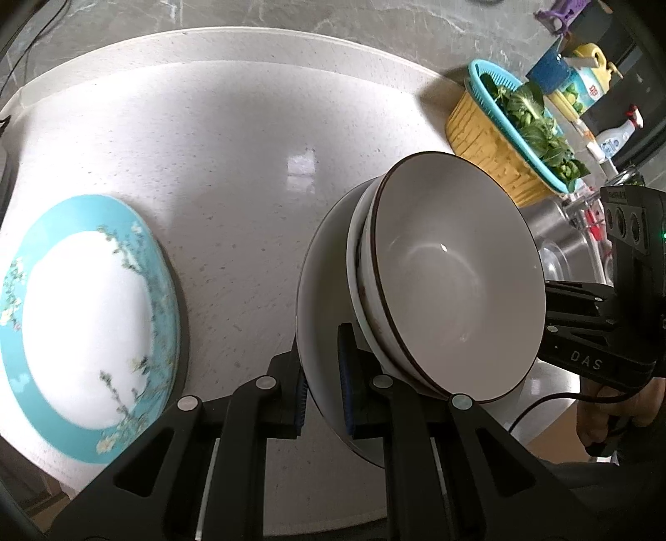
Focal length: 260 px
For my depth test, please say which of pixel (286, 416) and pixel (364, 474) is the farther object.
pixel (364, 474)
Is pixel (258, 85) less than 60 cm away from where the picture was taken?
Yes
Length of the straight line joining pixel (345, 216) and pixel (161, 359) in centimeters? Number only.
15.1
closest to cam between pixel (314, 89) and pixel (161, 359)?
pixel (161, 359)
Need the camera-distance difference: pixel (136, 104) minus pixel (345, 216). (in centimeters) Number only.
9.8
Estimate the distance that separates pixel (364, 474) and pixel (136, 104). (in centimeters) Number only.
47.4
